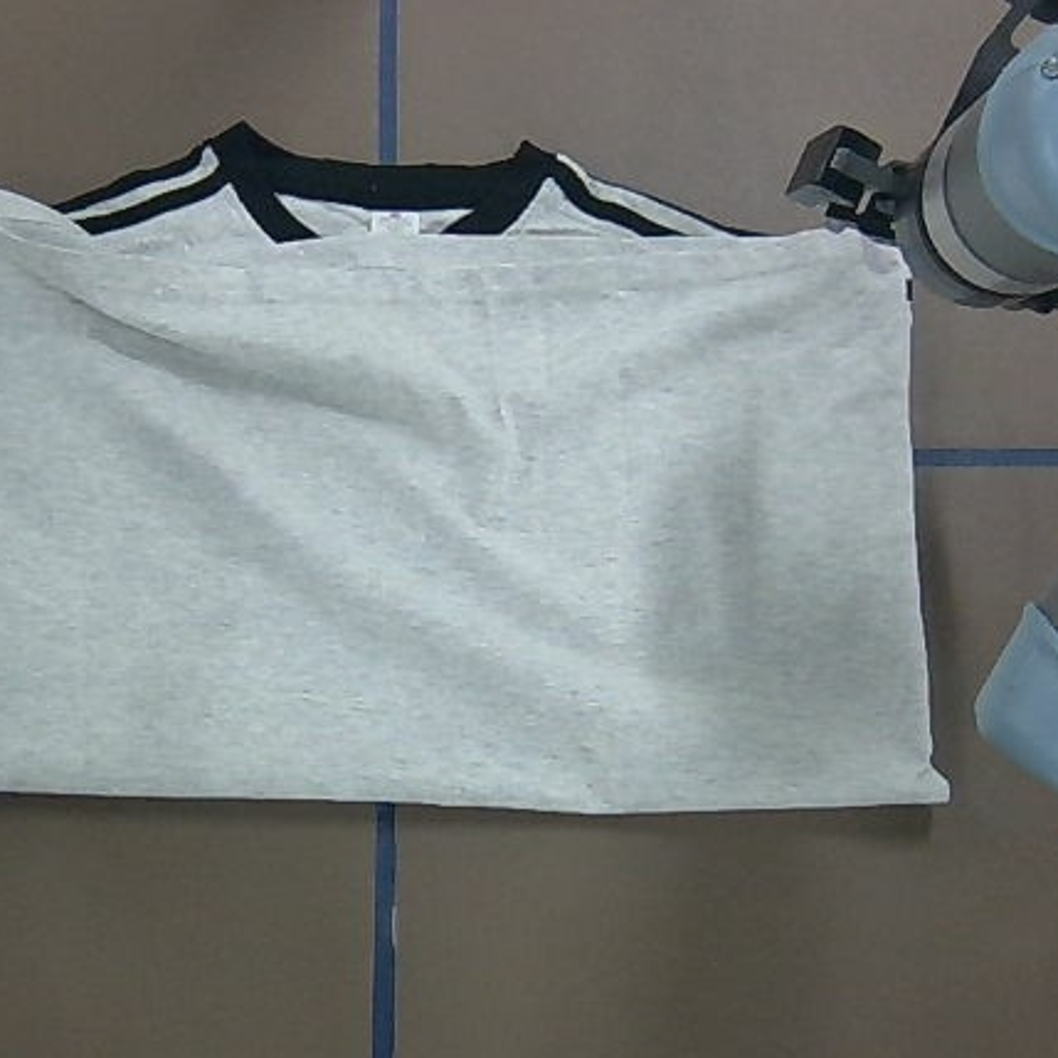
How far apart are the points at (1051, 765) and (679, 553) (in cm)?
33.2
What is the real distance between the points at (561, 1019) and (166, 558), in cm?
30.0
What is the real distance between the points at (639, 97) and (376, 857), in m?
0.466
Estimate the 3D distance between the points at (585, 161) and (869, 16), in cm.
19.8
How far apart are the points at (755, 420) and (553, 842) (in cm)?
24.8
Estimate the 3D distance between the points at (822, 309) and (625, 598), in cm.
19.6
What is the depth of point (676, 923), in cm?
81.5
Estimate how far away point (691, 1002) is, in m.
0.799
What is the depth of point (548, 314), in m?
0.927
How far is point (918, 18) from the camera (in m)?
1.003
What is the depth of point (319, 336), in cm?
89.4
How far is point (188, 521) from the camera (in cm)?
88.1
